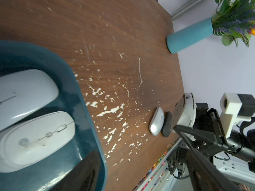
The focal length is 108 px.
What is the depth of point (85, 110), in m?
0.174
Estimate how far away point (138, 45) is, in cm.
40.3
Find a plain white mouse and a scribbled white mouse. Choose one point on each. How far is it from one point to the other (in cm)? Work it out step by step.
Plain white mouse: pixel (18, 96), depth ~ 14.6 cm
Scribbled white mouse: pixel (32, 140), depth ~ 14.7 cm
Offset in the image plane ~ 6.0 cm
Depth offset = 14.7 - 14.6 = 0.1 cm
Distance = sqrt(offset in the image plane**2 + depth offset**2) = sqrt(6.0**2 + 0.1**2) = 6.0 cm
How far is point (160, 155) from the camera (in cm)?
42.2
